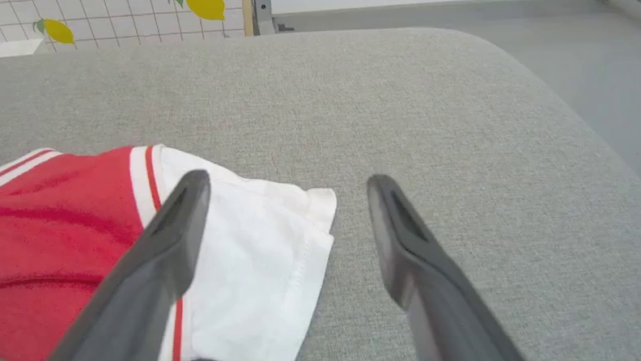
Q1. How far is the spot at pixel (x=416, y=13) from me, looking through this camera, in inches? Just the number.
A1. 45.6

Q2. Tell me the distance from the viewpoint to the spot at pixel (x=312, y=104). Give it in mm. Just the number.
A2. 315

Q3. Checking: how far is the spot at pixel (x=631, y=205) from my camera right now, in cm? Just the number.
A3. 26.8

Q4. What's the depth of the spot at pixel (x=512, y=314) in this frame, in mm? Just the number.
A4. 213

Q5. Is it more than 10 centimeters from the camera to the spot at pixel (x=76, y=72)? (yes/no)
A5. Yes

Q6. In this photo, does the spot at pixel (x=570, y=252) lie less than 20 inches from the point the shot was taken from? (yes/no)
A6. Yes

